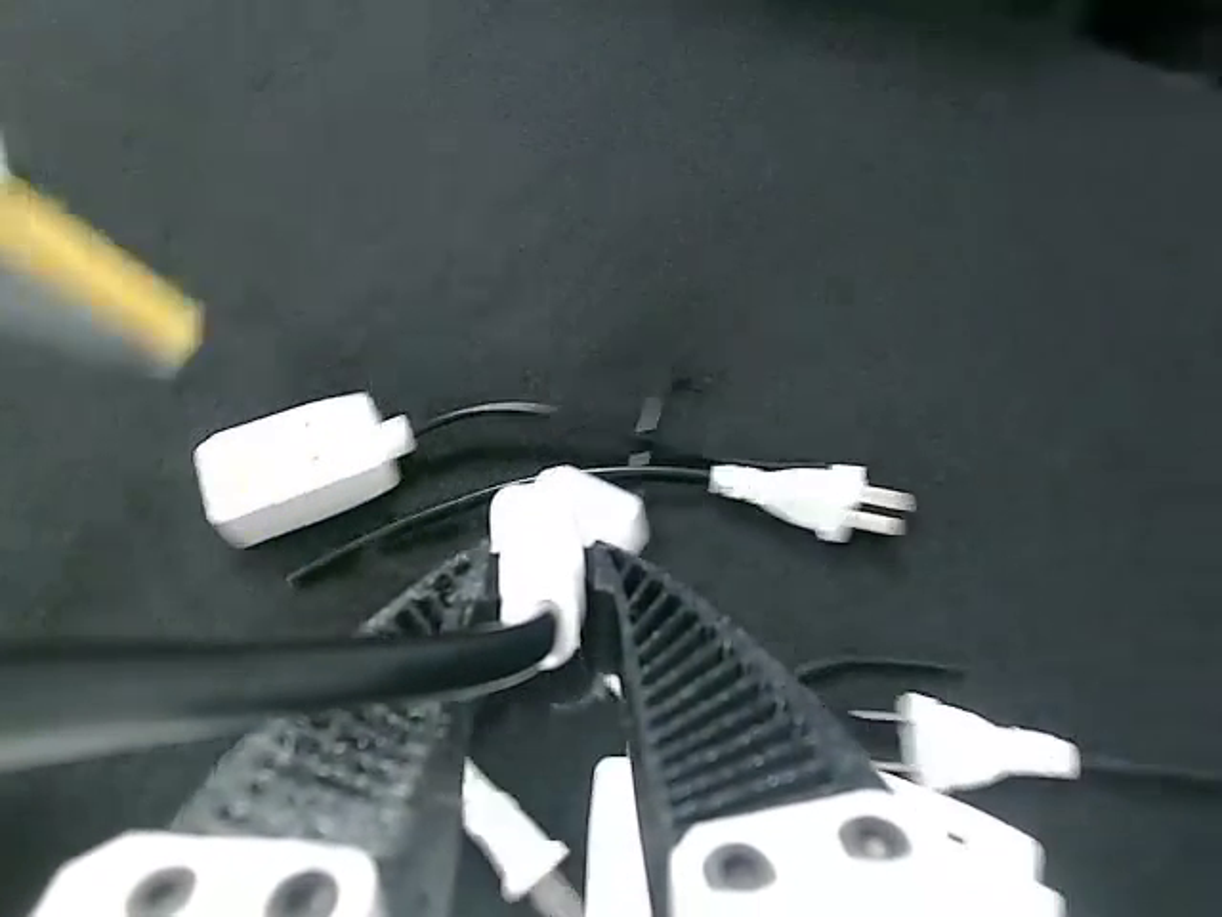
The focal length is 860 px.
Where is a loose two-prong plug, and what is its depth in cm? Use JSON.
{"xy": [812, 497], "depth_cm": 24.7}
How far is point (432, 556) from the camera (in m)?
0.252
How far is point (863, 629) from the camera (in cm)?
24.4
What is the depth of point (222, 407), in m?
0.276
